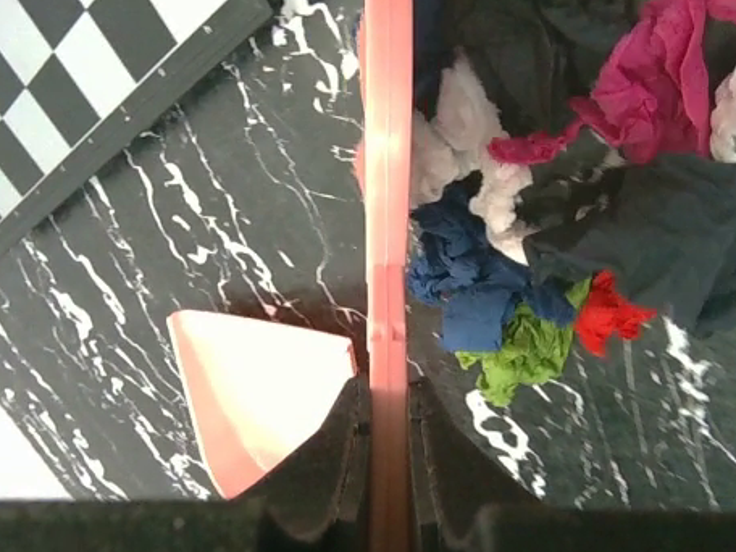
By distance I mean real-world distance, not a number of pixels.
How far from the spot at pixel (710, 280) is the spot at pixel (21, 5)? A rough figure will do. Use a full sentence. A straight line from the spot at pixel (21, 5) to the spot at pixel (710, 280) would be 31 cm long.
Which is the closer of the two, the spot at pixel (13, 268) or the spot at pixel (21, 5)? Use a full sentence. For the spot at pixel (13, 268) versus the spot at pixel (21, 5), closer to the camera is the spot at pixel (21, 5).
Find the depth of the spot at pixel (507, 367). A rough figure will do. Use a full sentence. The range from the camera to the spot at pixel (507, 367) is 26 cm.
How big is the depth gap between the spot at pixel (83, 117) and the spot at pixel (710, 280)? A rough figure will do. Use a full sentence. The spot at pixel (83, 117) is farther from the camera than the spot at pixel (710, 280) by 13 cm.
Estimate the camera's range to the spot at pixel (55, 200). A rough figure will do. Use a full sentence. The distance from the camera to the spot at pixel (55, 200) is 36 cm.
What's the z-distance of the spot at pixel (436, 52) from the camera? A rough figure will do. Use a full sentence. The spot at pixel (436, 52) sits 21 cm from the camera.
